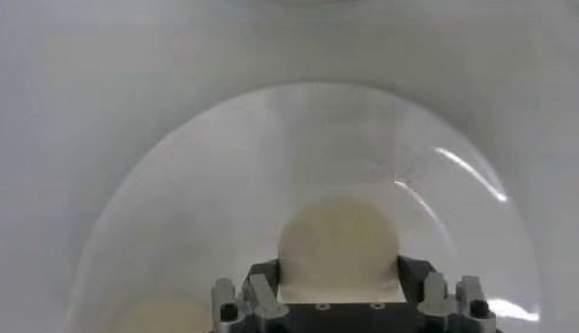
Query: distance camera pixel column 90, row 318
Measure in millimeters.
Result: 241 millimeters
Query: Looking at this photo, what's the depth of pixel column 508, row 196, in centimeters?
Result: 29.0 centimeters
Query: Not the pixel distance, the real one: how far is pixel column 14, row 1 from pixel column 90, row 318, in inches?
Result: 8.4 inches
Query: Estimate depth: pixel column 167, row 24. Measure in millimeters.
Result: 277 millimeters
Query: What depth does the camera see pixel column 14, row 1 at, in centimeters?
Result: 27.0 centimeters
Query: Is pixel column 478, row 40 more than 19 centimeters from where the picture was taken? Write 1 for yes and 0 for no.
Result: 1
